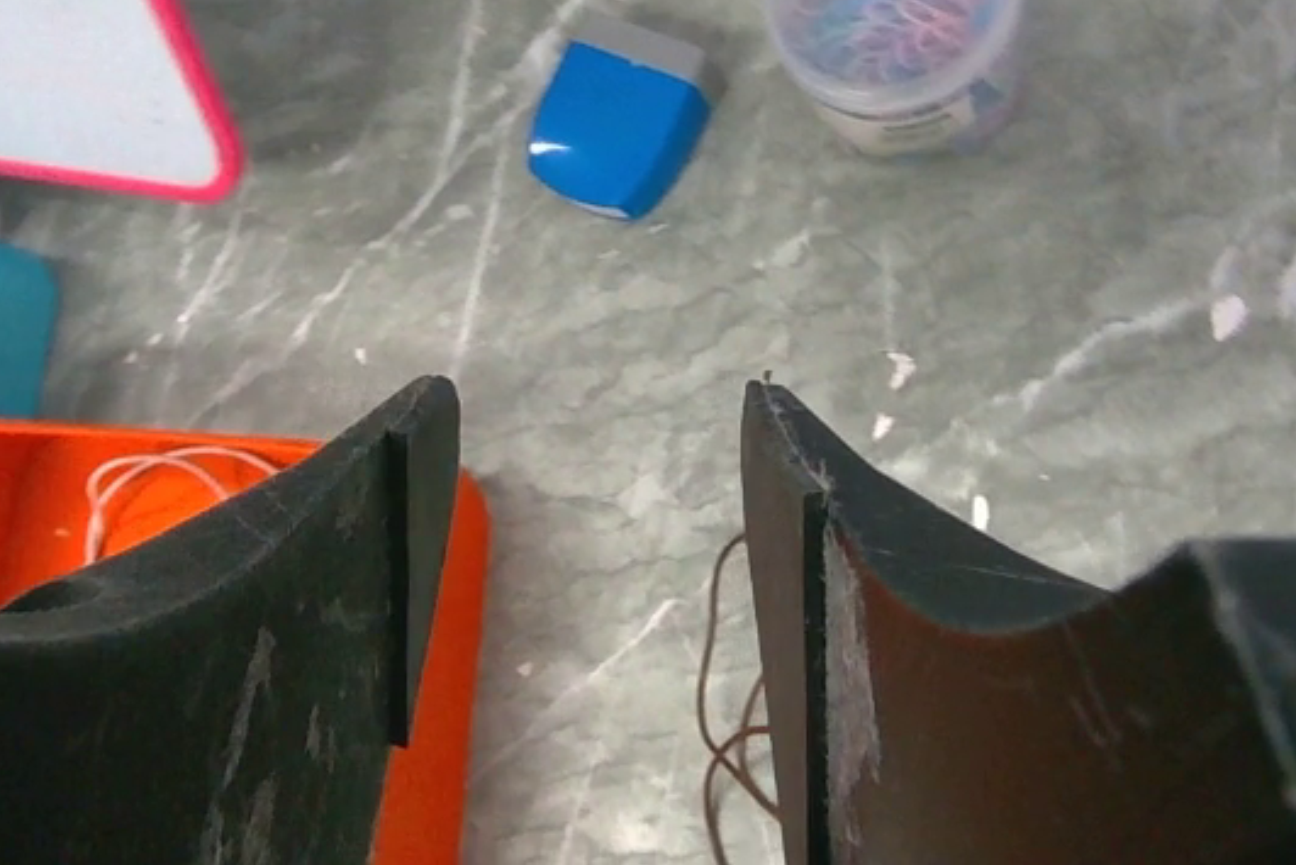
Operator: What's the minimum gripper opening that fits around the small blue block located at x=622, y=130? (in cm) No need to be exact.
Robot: 5 centimetres
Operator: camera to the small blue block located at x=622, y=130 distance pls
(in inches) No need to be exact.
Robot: 12 inches
